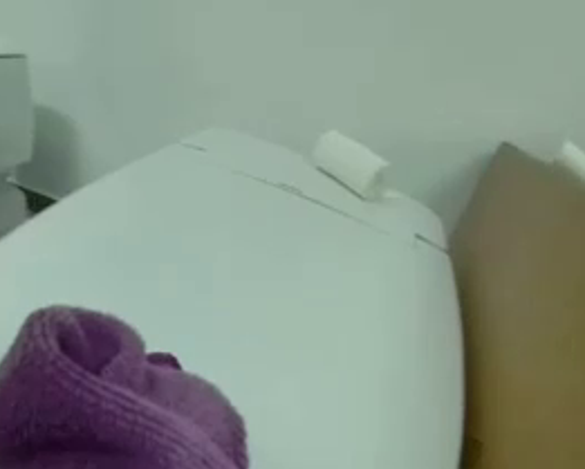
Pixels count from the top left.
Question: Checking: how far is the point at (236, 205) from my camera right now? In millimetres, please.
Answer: The camera is 385 millimetres from the point at (236, 205).

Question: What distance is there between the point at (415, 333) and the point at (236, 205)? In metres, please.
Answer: Around 0.215 metres.

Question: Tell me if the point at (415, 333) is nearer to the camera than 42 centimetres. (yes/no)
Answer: yes

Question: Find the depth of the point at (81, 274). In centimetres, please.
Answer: Around 21.6 centimetres.

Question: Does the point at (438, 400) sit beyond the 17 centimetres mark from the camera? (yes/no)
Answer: yes

